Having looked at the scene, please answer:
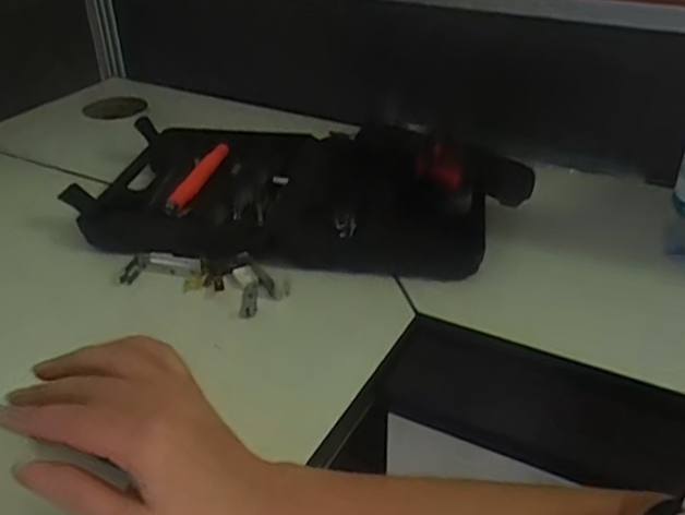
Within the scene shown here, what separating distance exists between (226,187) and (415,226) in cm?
19.1

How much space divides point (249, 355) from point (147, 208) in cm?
17.7

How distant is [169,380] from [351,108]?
53.2 cm

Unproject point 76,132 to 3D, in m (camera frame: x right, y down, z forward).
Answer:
(-0.299, -0.140, 0.768)

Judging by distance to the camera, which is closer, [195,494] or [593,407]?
[195,494]

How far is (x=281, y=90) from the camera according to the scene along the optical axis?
81.1cm

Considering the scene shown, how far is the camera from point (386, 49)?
78.5 centimetres

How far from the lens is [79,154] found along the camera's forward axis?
73.1 centimetres

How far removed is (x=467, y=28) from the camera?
2.297 ft

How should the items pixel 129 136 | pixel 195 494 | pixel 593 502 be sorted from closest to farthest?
1. pixel 195 494
2. pixel 593 502
3. pixel 129 136

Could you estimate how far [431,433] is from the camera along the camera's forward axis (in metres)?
0.595

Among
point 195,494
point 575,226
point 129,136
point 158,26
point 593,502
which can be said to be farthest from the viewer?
point 158,26

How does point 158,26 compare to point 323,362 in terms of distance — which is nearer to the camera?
point 323,362

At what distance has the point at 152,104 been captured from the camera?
2.880 feet

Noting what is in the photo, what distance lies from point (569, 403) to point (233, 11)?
1.795 feet

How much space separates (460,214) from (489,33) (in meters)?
0.232

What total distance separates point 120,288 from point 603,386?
0.359 m

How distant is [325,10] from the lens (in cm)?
72.1

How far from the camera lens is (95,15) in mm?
938

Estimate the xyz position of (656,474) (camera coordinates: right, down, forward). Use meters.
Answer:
(0.230, 0.159, 0.502)

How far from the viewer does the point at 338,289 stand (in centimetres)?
52.7

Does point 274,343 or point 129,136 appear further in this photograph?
point 129,136

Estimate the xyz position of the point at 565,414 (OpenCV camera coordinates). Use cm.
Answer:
(16.4, 11.5, 50.1)
